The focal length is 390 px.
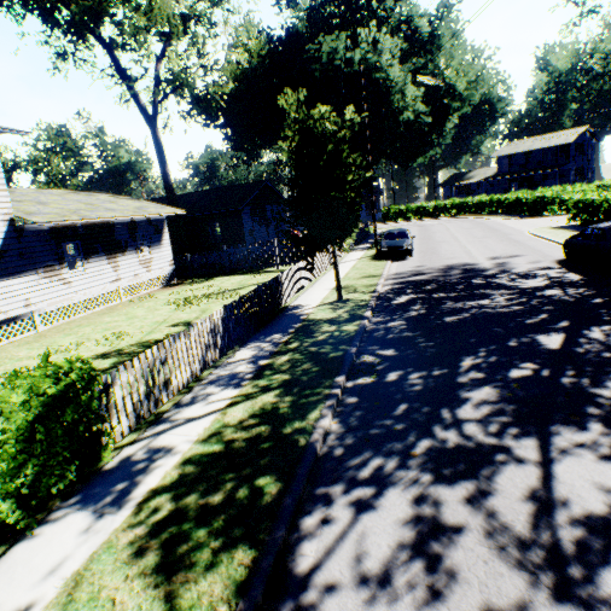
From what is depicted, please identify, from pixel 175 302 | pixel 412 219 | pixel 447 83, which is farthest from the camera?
pixel 412 219

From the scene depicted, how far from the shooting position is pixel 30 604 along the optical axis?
4.01 meters

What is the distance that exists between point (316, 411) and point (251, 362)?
10.0ft

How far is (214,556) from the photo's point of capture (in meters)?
4.35

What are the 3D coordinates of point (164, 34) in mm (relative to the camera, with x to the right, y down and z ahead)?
(-11034, -21261, 28217)

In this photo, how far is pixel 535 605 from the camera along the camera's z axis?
3.67m

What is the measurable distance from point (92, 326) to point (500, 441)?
15.5 m

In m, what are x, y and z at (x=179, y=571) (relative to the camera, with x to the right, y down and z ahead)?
(-1.33, 2.76, 4.20)

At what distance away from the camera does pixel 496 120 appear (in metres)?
76.8

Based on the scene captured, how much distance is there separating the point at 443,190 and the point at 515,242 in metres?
51.6

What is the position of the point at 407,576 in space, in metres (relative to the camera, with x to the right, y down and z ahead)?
(0.98, 2.63, 4.04)

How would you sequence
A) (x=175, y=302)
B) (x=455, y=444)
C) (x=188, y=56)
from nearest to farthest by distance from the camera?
(x=455, y=444), (x=175, y=302), (x=188, y=56)

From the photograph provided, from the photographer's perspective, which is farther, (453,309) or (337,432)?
(453,309)

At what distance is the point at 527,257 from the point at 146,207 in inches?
828

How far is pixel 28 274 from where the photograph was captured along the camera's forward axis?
50.8 ft

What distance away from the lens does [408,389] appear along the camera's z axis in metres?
7.68

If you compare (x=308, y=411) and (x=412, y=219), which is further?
(x=412, y=219)

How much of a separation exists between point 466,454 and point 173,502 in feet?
13.3

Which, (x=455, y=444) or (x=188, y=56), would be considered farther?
(x=188, y=56)

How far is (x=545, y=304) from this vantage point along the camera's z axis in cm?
1161

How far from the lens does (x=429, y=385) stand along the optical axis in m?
7.73

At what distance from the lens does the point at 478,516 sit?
465 centimetres

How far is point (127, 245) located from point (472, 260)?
18546 mm
